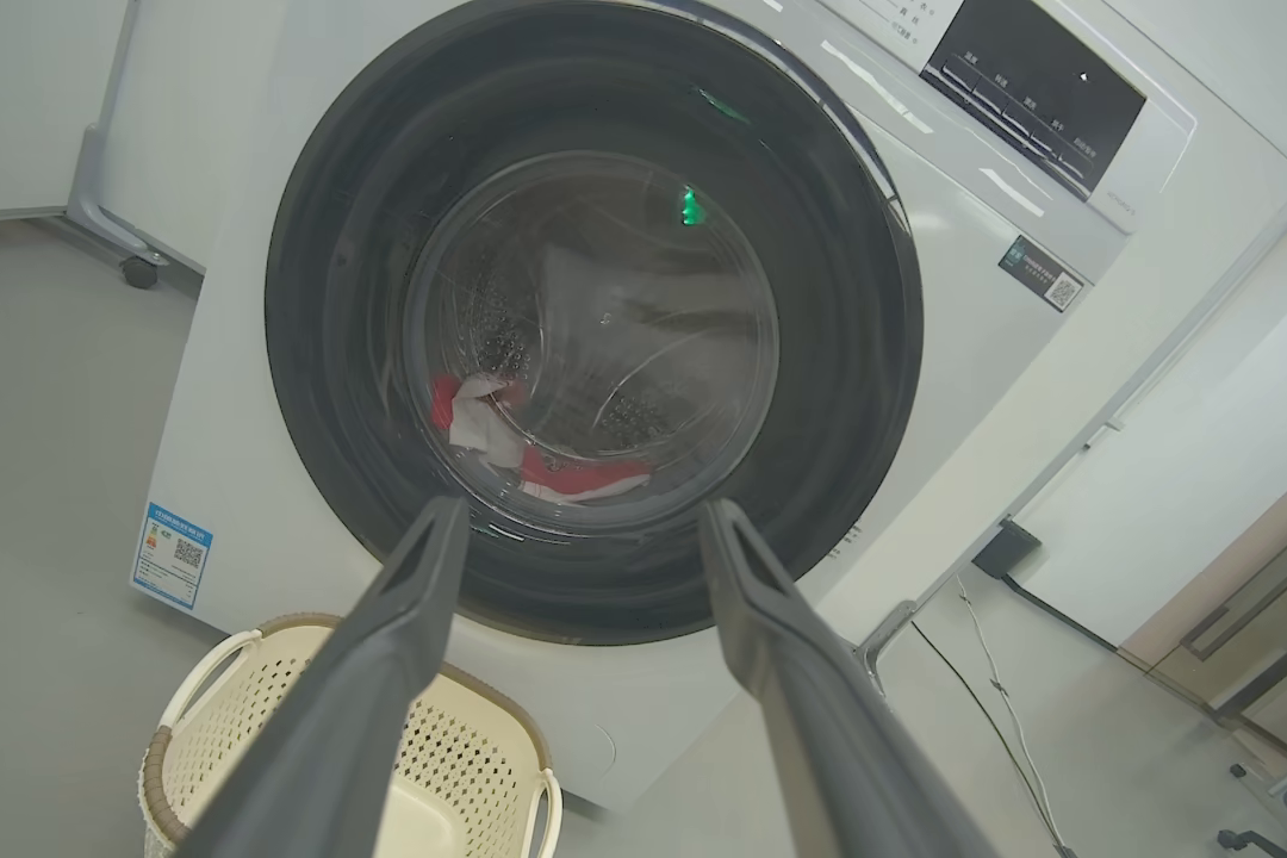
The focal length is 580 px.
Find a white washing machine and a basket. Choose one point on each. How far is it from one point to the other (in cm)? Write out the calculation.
White washing machine: at (658, 257), depth: about 44.6 cm
Basket: at (473, 776), depth: about 55.4 cm
Difference across the image: about 48.7 cm
Depth difference = 55.4 - 44.6 = 10.8 cm
Total distance = sqrt(difference across the image^2 + depth difference^2) = sqrt(48.7^2 + 10.8^2) = 49.9 cm
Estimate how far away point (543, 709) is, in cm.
58.3
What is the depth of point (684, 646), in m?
0.540
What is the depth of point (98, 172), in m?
1.013
